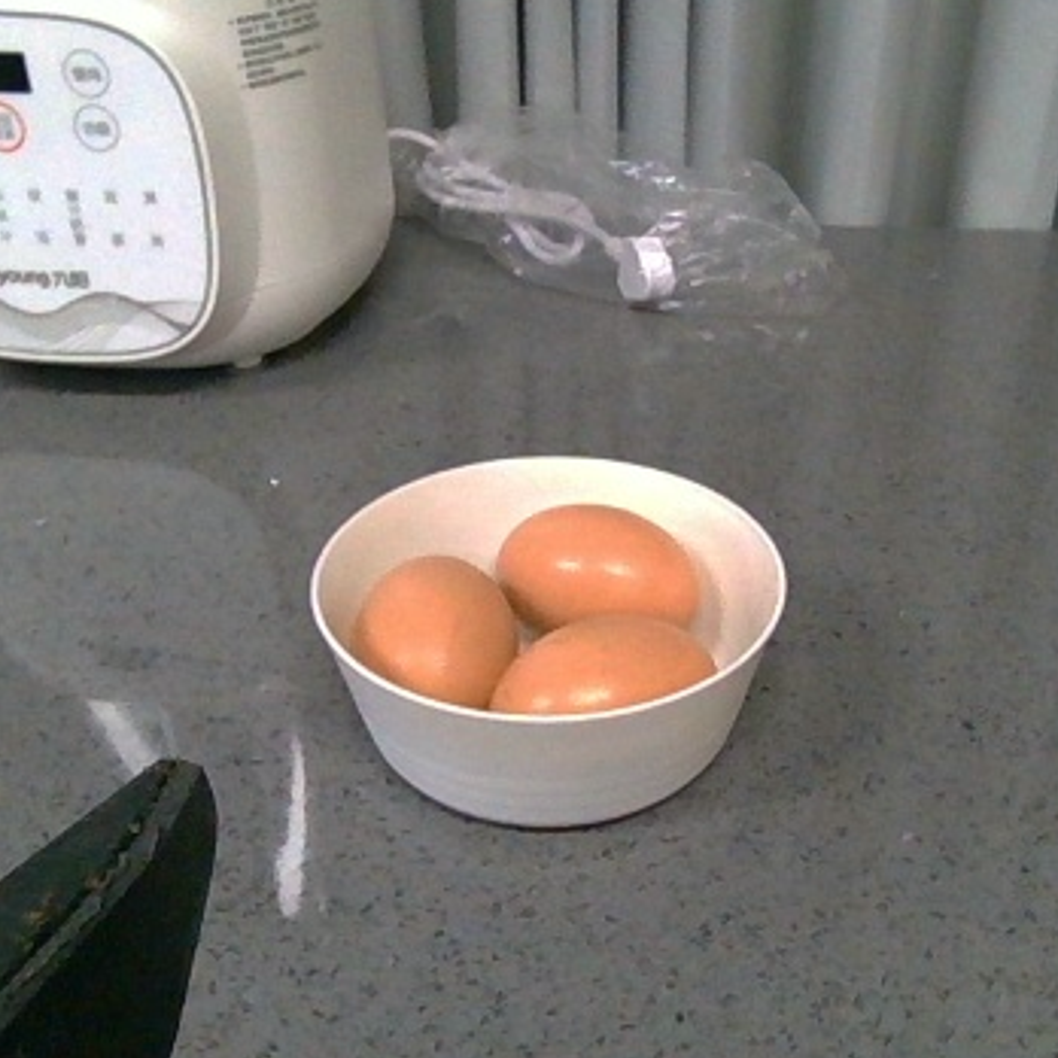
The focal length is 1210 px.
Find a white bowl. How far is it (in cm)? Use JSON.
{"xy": [503, 767], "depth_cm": 27.3}
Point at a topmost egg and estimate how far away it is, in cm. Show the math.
Position in the image: (585, 560)
Edges: (496, 569), (694, 565)
Apparent span = √((694 − 496)² + (569 − 565)²) = 198 px
Actual span ≈ 5.5 cm
Distance from the camera = focal length × actual span / apparent span = 1210 × 5.5 / 198 = 33.6 cm
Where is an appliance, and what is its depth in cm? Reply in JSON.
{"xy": [98, 74], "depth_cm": 42.8}
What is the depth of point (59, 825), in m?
0.295
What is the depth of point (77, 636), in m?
0.363
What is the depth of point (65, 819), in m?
0.297
